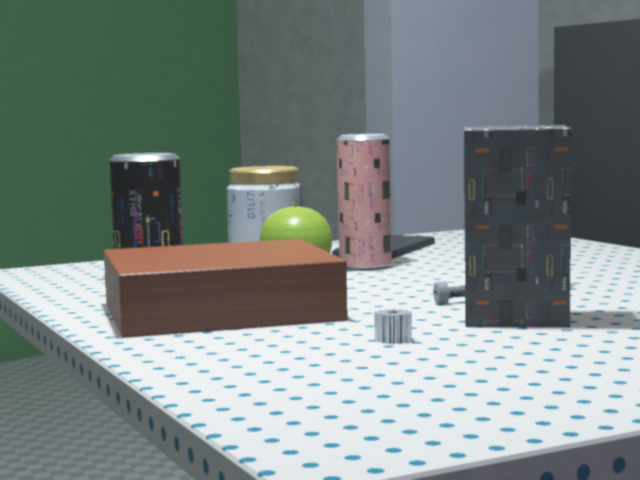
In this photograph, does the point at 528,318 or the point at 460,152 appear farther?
the point at 460,152

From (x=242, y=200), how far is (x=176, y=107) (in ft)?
11.548

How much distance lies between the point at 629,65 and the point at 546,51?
8.041ft

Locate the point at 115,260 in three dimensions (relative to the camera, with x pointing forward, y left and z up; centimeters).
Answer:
(91.9, 16.3, -1.6)

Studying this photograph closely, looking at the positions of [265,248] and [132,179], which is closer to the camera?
[265,248]

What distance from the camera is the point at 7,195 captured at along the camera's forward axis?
4.152m

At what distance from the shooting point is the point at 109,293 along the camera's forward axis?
947 millimetres

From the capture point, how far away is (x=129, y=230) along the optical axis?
1.076 metres

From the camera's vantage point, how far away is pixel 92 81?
4368 millimetres

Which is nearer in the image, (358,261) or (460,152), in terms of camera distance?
(358,261)

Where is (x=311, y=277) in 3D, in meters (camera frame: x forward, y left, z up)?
(0.884, 0.007, -0.029)

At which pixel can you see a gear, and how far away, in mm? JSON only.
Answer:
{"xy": [393, 326], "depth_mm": 810}

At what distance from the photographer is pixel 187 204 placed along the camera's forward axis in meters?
4.732

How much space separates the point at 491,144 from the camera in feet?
2.758

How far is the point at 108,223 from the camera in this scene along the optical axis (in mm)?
4466

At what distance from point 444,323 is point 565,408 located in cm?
24.6

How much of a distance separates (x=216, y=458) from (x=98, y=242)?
12.923ft

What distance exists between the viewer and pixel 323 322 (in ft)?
2.923
